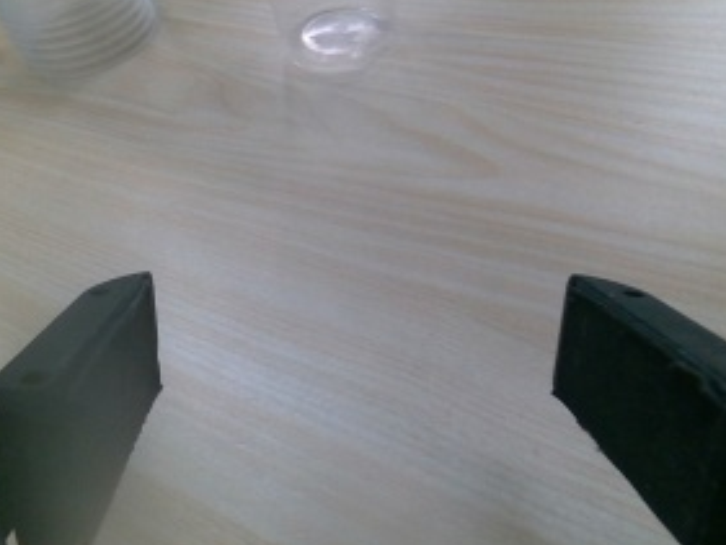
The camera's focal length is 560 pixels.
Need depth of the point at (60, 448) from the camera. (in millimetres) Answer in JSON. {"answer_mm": 63}
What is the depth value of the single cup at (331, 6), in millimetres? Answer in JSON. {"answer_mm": 223}
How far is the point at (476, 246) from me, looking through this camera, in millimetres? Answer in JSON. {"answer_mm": 174}
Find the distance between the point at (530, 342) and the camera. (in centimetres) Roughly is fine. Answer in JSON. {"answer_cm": 16}
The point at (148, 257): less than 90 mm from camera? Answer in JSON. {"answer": false}
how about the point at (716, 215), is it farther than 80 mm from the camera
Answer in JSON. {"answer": true}
